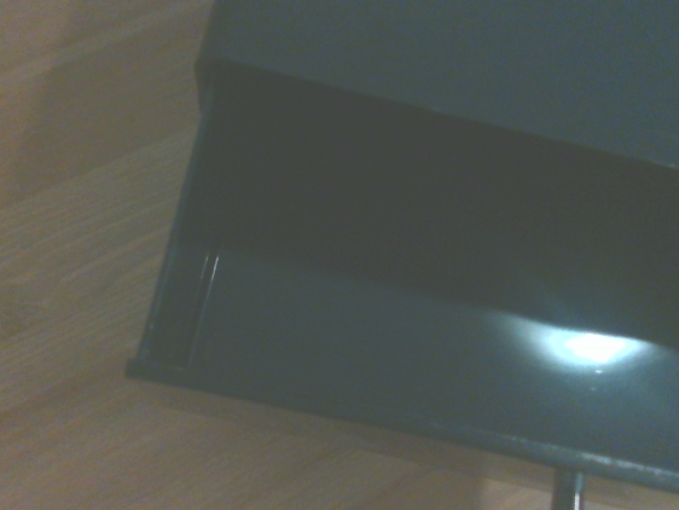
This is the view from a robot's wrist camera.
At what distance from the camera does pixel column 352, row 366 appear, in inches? Its depth is about 9.0 in.
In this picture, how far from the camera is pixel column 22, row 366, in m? Maybe 0.259 m.
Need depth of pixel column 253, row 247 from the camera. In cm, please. About 23.3 cm.
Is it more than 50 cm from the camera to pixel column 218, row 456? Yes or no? no
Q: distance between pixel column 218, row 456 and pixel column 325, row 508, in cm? I get 4.2 cm.
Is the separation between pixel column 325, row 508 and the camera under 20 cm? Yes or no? no
